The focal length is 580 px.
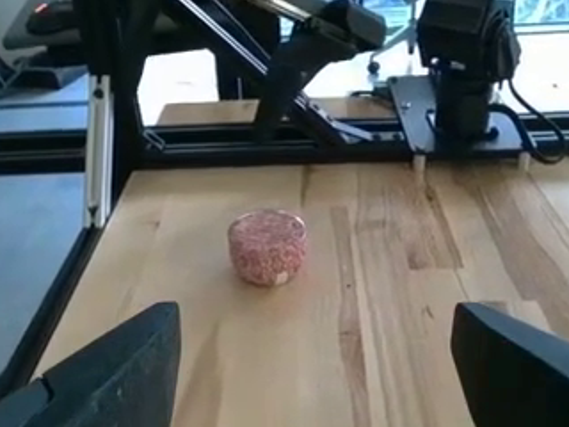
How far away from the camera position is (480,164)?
1.988 feet

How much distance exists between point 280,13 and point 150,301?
0.240 m

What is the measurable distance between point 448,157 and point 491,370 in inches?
20.93

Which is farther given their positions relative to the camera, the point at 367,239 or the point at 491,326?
the point at 367,239

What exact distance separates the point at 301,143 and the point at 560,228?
0.271 m

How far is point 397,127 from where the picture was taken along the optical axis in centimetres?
65.5

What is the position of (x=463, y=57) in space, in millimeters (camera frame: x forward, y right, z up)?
(554, 170, 148)

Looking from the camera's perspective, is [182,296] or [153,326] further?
[182,296]

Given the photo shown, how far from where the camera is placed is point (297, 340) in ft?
1.339

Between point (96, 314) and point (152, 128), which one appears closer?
point (96, 314)

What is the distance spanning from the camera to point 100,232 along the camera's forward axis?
539 millimetres

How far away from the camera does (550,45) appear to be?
3175 millimetres

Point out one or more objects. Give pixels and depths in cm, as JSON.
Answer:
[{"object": "pink holder", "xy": [269, 246], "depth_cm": 44.0}]

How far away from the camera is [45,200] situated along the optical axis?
2.296 metres

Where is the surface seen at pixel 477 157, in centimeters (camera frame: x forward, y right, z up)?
(59.6, 19.8, 5.7)

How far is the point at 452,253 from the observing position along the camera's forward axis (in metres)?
0.482

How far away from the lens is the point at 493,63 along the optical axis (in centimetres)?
55.7

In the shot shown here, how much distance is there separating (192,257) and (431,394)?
23.1cm
